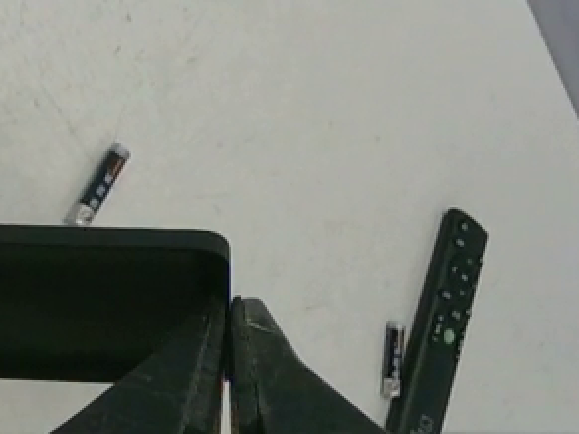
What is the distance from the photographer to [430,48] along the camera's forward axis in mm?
517

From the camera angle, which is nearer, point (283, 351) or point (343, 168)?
point (283, 351)

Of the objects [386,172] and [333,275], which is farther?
[386,172]

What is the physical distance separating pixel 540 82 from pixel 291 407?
0.564 meters

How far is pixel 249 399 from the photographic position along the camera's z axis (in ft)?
0.309

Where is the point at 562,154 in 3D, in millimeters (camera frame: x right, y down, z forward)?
(210, -48, 619)

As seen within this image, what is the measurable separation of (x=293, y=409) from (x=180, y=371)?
1.9 centimetres

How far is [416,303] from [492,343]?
0.082 meters

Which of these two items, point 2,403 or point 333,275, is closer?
point 2,403

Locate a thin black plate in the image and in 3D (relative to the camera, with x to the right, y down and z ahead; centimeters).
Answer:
(74, 301), at (-3.9, 1.5, 14.0)

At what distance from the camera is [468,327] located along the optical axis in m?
0.516

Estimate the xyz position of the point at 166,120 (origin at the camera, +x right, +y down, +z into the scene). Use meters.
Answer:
(-0.059, -0.046, 0.369)

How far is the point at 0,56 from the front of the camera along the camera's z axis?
316 mm

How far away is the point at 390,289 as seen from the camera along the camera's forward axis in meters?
0.467

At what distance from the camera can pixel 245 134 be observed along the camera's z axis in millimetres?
403

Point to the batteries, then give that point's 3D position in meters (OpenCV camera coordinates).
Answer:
(98,184), at (-0.082, -0.014, 0.333)

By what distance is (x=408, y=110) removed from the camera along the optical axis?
49.5cm

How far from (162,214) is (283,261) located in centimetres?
7.8

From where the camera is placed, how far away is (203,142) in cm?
38.4
